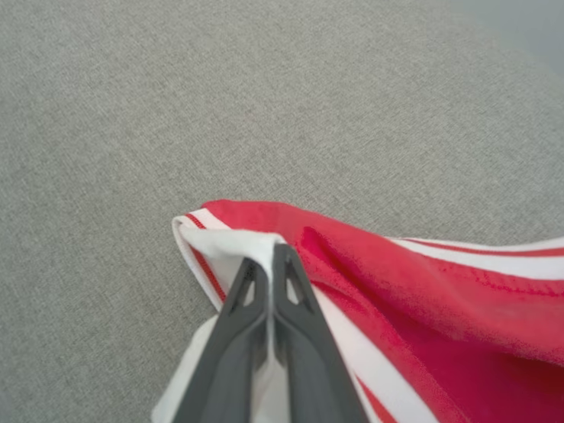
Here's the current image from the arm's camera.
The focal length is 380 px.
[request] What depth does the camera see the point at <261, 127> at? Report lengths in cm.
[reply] ~23.5 cm
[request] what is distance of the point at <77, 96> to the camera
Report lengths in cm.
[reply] ~23.6 cm
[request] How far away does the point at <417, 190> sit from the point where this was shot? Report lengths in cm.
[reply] ~22.6 cm
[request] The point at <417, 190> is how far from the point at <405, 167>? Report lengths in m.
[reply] ~0.017 m
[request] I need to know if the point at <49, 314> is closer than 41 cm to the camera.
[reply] yes
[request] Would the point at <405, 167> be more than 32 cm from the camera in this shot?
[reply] no
